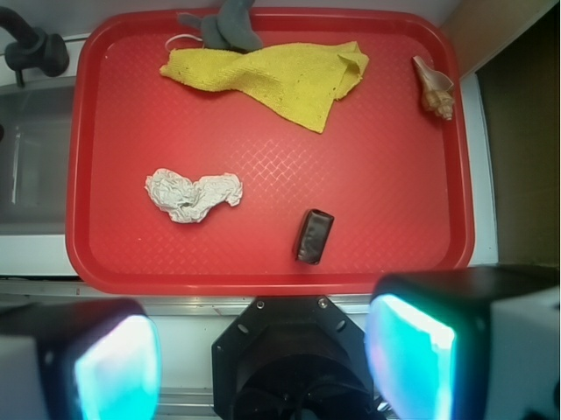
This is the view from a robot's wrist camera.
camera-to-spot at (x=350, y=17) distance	11.6 inches.
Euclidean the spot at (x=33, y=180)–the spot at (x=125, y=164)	4.4 inches.
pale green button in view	No.
